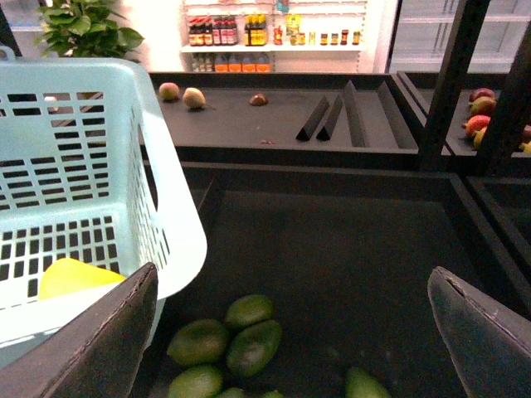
Does the avocados at (252, 347) fit in 4.2 centimetres of space side to side?
[A] Yes
[B] No
[B] No
Let me know the length of the avocados at (252, 347).
[A] 9.4 centimetres
[B] 2.2 centimetres
[C] 4.5 centimetres
[A] 9.4 centimetres
